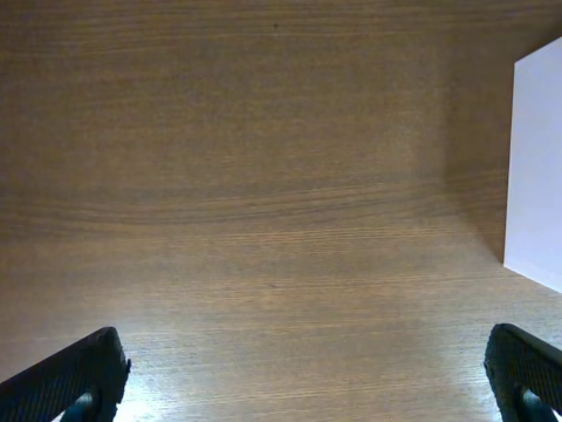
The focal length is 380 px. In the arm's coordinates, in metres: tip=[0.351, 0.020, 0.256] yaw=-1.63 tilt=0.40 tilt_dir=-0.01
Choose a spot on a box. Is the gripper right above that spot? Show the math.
Box: at (549, 72)
Where the gripper would land: (316, 230)
Error right in the image ~ 0.180 m
Error up in the image ~ 0.133 m
Image right, in the arm's axes = (cos(yaw), sin(yaw)) = (cos(-1.63), sin(-1.63)) = (-0.059, -0.998)
Image up, in the arm's axes = (-sin(yaw), cos(yaw)) = (0.998, -0.059)
Move = error right * image right + error up * image up = 0.180 * (-0.059, -0.998) + 0.133 * (0.998, -0.059) = (0.122, -0.187) m
New position = tip + move = (0.351, 0.020) + (0.122, -0.187) = (0.473, -0.167) m
Length of the move = sqrt(0.122**2 + (-0.187)**2) = 0.223 m
Lined up (within 0.02 m)? 0.223 >= 0.02, so no
